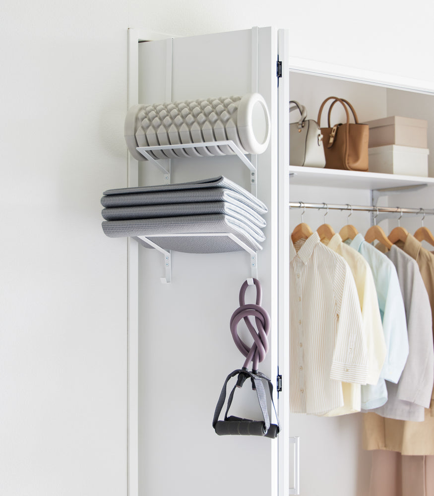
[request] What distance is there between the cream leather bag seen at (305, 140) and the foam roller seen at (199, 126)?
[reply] approx 0.91m
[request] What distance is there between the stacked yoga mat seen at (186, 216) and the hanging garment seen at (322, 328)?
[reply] approx 0.95m
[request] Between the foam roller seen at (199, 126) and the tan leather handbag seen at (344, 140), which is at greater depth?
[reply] Probably the tan leather handbag.
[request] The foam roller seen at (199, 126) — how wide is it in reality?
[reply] Close to 0.15m.
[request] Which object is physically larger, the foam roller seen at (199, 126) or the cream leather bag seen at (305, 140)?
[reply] The bigger one is the foam roller.
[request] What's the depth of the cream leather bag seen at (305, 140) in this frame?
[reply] The camera is 2.89m from the cream leather bag seen at (305, 140).
